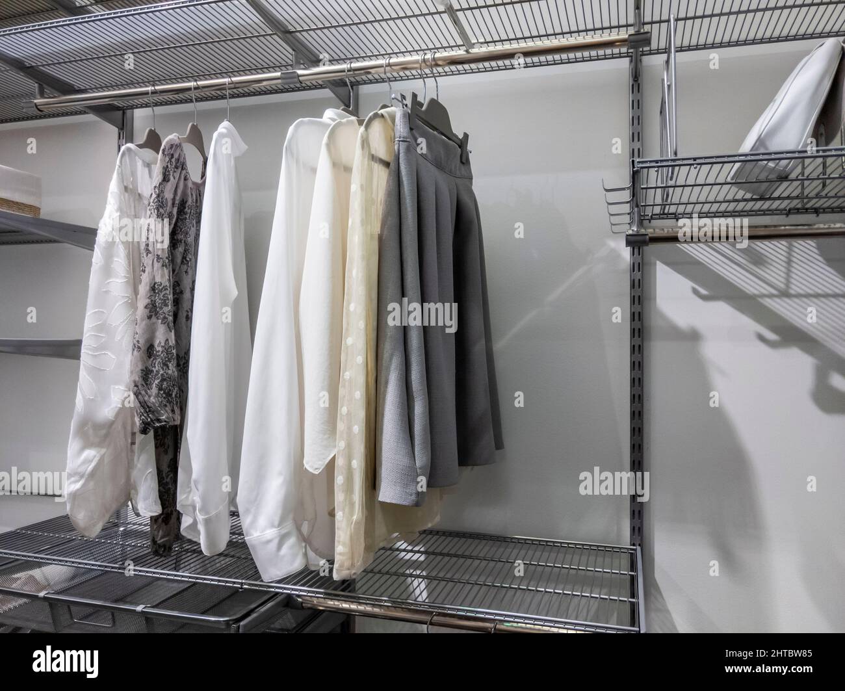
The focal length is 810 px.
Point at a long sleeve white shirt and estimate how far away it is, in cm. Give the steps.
Pixel: (281, 376)
Endpoints: (268, 578), (301, 119)
Apparent size = √((301 - 268)² + (578 - 119)²) = 460 px
True size ≈ 71.2 cm
Depth = focal length · true size / apparent size = 810 · 71.2 / 460 = 125.4 cm
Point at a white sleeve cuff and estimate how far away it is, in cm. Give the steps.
Pixel: (278, 552)
Endpoints: (255, 563), (301, 541)
Apparent size = √((301 - 255)² + (563 - 541)²) = 51 px
True size ≈ 7.7 cm
Depth = focal length · true size / apparent size = 810 · 7.7 / 51 = 122.3 cm
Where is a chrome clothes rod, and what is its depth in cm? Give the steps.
Pixel: (352, 69)
Endpoints: (31, 103), (648, 36)
Apparent size = √((648 - 31)² + (103 - 36)²) = 621 px
True size ≈ 105.8 cm
Depth = focal length · true size / apparent size = 810 · 105.8 / 621 = 138.0 cm
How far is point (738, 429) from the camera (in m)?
1.449
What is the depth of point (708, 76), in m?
1.470
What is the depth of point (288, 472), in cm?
122.4
